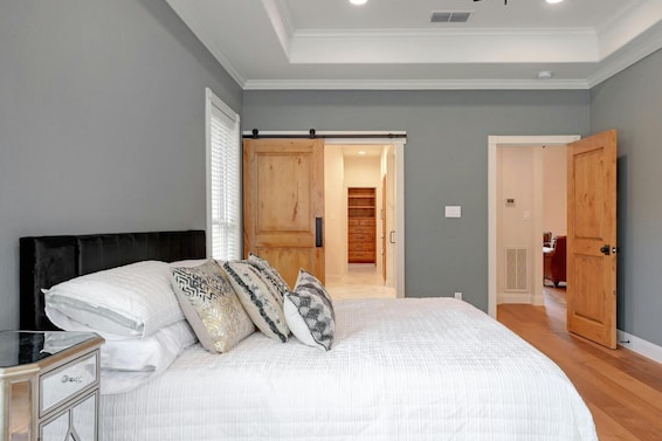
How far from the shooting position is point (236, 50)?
3.75m

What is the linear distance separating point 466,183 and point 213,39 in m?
2.88

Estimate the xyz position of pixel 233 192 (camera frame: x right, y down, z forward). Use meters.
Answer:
(-0.99, -0.28, 4.32)

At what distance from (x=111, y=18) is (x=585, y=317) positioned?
4.67 meters

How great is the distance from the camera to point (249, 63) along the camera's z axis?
406 centimetres

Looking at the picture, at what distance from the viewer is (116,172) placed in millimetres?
2188

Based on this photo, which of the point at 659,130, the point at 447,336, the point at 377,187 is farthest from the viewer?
the point at 377,187

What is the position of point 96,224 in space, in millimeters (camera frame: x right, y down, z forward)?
(-1088, 17, 1999)

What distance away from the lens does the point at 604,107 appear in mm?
4278

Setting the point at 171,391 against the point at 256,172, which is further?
the point at 256,172

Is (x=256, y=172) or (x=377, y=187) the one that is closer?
(x=256, y=172)

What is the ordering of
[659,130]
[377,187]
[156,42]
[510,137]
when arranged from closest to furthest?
[156,42]
[659,130]
[510,137]
[377,187]

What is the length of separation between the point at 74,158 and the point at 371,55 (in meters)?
2.91

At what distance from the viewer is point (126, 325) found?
146cm

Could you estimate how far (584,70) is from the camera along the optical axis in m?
4.17

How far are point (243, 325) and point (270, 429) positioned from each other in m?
0.57

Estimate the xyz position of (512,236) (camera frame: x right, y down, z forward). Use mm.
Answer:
(2692, 243, 6163)

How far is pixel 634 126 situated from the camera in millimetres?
3799

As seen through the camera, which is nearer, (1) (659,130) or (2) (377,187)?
(1) (659,130)

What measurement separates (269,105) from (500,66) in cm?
238

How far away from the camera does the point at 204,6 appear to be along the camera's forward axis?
299cm

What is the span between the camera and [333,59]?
13.2 feet

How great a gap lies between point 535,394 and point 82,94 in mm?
2231
